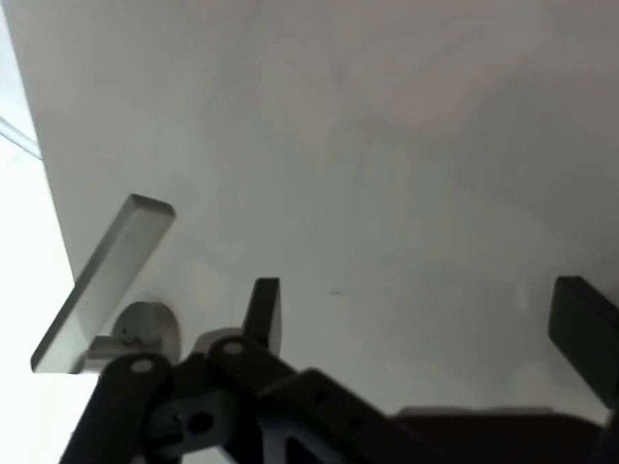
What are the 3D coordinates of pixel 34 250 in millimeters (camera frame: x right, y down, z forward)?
(-770, 52, 1443)

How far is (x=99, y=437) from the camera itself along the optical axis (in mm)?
88

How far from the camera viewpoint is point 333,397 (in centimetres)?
9.1

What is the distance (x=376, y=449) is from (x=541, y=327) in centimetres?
12.8

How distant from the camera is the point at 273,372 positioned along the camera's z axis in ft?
0.346

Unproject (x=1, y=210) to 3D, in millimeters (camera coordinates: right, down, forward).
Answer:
(-780, -55, 1310)

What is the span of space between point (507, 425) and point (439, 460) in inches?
0.99

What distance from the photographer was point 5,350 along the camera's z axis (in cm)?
141.2

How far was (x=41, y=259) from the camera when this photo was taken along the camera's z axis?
1.471 metres

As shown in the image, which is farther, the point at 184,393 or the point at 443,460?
the point at 184,393

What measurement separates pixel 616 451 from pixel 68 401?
5.904 ft

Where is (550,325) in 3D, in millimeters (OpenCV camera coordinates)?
(77, 30, 161)

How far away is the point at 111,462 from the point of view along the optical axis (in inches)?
3.25

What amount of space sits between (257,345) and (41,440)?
1723mm

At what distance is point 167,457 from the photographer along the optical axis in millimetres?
113

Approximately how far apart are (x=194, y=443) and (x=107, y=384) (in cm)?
2.6

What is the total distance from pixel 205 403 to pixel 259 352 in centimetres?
1.6

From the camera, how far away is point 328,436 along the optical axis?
82 millimetres

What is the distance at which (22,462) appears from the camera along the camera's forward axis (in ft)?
4.901
